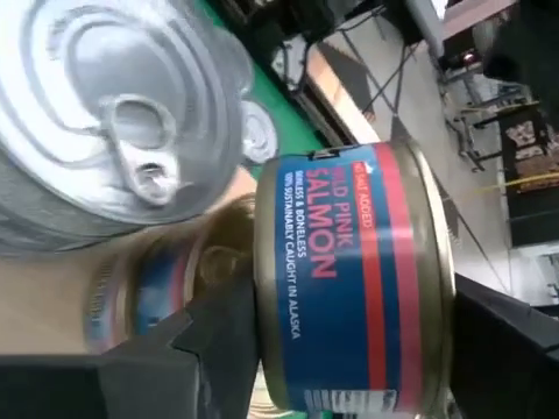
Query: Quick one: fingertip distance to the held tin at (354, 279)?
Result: My estimate: 0.026 meters.
